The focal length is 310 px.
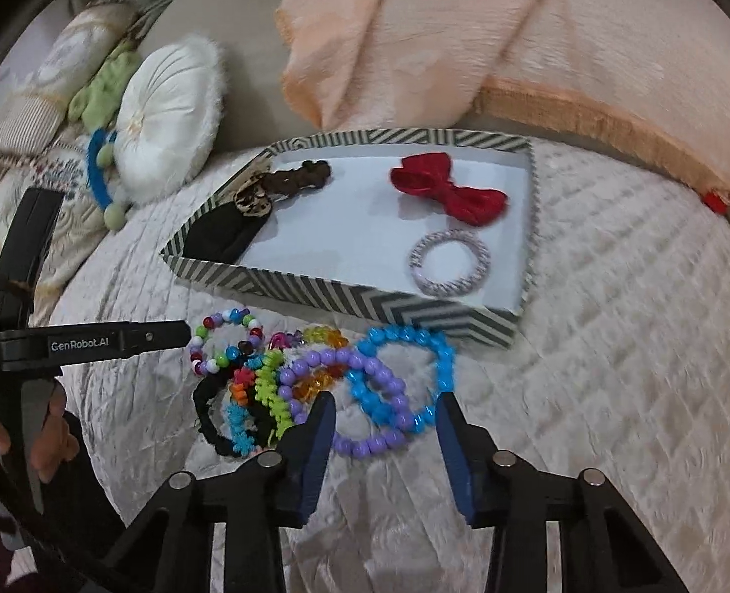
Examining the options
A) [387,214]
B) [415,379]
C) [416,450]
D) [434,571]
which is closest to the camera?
[434,571]

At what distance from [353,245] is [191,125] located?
44.9 centimetres

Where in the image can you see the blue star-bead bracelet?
(417, 368)

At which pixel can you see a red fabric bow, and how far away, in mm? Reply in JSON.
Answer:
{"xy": [447, 194], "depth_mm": 230}

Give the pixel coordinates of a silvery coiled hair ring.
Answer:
[450,263]

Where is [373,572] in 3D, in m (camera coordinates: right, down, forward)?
(0.002, 0.123, 0.097)

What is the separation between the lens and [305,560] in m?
0.10

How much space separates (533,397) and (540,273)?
3.63 inches

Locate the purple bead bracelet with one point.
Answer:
[358,443]

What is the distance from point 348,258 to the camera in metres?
0.23

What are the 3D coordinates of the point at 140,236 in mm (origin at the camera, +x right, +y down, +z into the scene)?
(-392, -114, 426)

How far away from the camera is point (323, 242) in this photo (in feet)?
0.84

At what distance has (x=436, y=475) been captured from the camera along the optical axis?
0.409 feet

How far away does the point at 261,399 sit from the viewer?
0.15 m

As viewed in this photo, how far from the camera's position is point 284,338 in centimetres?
19.4

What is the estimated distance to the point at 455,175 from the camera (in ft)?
0.92

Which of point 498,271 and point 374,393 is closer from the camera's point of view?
point 374,393

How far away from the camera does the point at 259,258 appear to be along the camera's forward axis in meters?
0.26

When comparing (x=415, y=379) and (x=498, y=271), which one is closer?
(x=415, y=379)

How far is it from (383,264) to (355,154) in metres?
0.20
